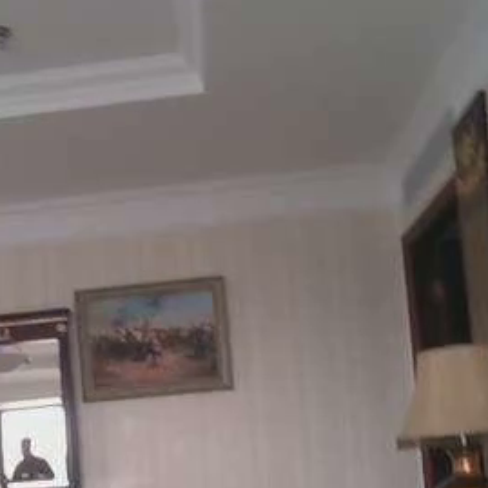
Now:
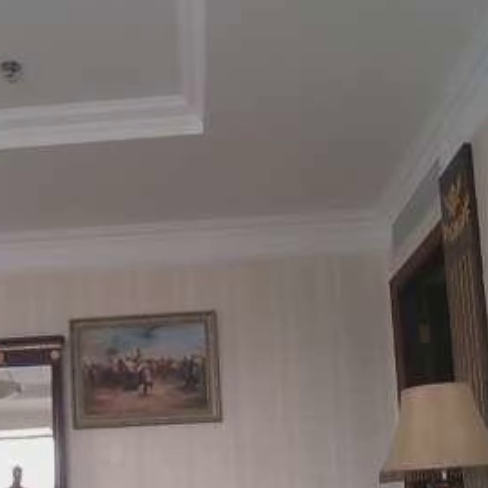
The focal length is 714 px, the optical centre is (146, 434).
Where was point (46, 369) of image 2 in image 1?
[53, 342]
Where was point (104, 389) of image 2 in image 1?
[112, 360]
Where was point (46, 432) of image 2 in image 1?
[57, 403]
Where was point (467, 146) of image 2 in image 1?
[481, 93]
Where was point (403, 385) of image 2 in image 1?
[418, 347]
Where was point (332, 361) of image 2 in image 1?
[345, 323]
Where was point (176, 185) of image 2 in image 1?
[178, 148]
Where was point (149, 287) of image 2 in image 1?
[154, 254]
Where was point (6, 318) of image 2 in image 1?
[10, 292]
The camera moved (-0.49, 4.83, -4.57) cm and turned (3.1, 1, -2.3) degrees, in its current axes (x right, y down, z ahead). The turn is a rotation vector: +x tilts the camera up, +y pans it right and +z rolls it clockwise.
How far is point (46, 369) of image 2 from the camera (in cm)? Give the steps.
Match in image 1: (53, 342)
Lens distortion: small
Corrected for the turn = (53, 342) rotated by (-3.1, -1, 2.3) degrees = (44, 377)
Disparity in y = 377 - 369 = 8 px, too small to triangulate
Depth by eye ≈ 384.8 cm
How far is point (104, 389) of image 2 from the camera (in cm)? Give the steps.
Match in image 1: (112, 360)
Lens distortion: small
Corrected for the turn = (112, 360) rotated by (-3.1, -1, 2.3) degrees = (102, 397)
Disparity in y = 397 - 389 = 8 px, too small to triangulate
Depth by eye ≈ 385.1 cm
